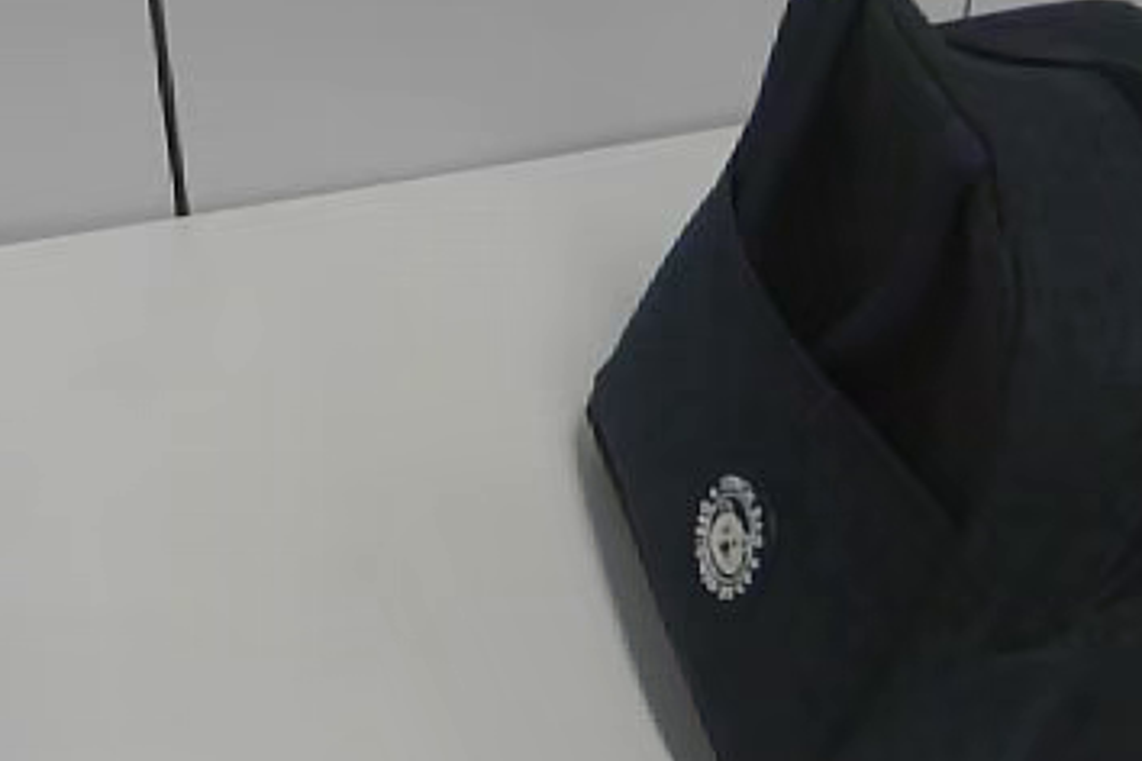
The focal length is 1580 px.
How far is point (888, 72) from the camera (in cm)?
40.4
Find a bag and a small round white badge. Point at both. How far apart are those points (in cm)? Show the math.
Bag: pixel (975, 449), depth ≈ 35.9 cm
Small round white badge: pixel (733, 543), depth ≈ 43.9 cm
Gap across the image ≈ 4.3 cm
Depth gap = 43.9 − 35.9 = 8.0 cm
Straight-line distance = √(gap across the image² + depth gap²) = √(4.3² + 8.0²) = 9.1 cm
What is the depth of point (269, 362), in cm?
61.1
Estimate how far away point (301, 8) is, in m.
0.672
